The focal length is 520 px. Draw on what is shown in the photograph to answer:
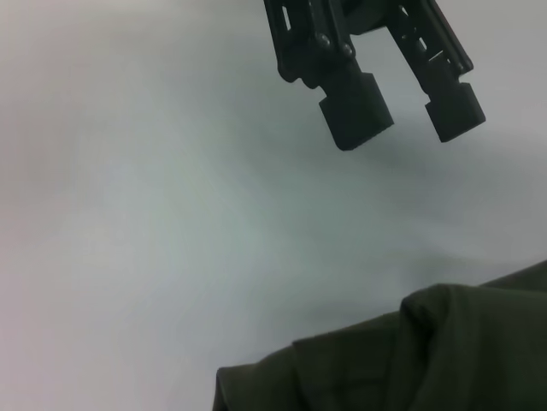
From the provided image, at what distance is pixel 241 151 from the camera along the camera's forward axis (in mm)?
286

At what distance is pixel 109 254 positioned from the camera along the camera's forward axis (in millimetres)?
242

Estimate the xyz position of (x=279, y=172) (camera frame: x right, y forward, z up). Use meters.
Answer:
(0.000, 0.283, 0.019)

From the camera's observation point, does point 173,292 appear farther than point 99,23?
No

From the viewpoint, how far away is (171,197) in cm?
26.3

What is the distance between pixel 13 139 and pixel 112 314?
0.359 feet

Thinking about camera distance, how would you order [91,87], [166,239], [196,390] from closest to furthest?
1. [196,390]
2. [166,239]
3. [91,87]

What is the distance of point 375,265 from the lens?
10.37 inches

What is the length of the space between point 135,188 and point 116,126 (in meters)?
0.042

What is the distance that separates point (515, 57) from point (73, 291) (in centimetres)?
33.5

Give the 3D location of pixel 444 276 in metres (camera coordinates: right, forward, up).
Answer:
(0.085, 0.267, -0.035)

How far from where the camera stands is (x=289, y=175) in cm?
28.3

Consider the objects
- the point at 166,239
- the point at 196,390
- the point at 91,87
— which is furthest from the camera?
the point at 91,87

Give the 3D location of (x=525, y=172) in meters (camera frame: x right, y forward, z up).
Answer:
(0.148, 0.314, 0.021)

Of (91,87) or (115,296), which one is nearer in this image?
(115,296)

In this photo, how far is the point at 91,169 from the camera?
0.265m

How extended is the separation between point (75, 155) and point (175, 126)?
0.055 m

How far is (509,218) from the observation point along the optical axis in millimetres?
294

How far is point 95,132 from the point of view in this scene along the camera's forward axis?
0.277 m

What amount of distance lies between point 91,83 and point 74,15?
2.29 inches

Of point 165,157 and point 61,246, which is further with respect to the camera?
point 165,157

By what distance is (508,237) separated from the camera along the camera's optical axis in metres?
0.287
